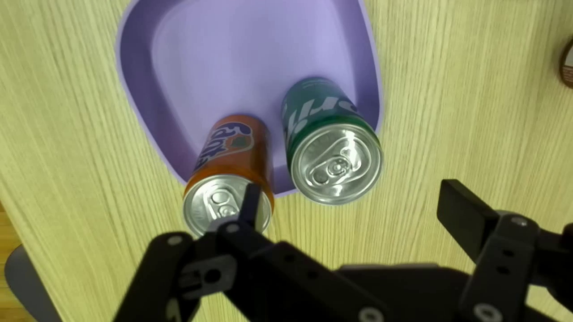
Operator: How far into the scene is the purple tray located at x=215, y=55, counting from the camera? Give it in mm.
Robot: Around 260 mm.
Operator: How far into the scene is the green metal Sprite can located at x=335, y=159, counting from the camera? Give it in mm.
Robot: Around 185 mm.
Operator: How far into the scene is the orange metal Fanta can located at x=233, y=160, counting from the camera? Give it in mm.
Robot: Around 199 mm.
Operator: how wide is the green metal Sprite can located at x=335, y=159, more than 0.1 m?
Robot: Nope.
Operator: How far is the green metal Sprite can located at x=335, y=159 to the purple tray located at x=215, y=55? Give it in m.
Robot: That's roughly 0.140 m.
